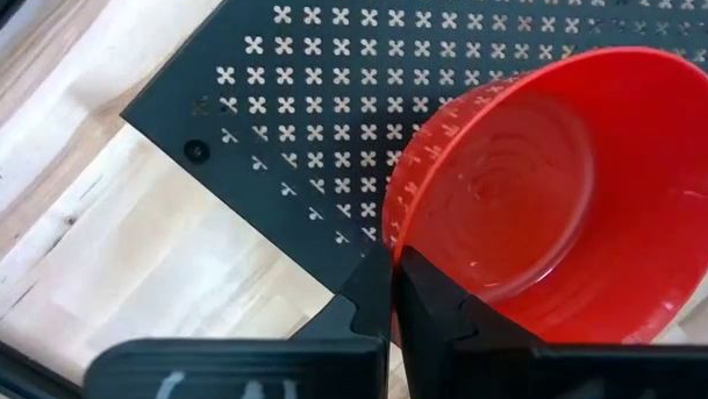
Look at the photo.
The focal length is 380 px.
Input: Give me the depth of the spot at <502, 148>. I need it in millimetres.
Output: Somewhere near 135 millimetres.
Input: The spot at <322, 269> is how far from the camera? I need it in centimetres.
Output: 16.9 centimetres.
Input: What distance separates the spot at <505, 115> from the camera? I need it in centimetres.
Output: 12.7 centimetres.
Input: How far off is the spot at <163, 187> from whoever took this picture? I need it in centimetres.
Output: I'd say 29.7 centimetres.
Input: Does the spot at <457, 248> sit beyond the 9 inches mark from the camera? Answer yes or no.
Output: No.
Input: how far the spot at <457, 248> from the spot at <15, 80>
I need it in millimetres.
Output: They're about 318 millimetres apart.
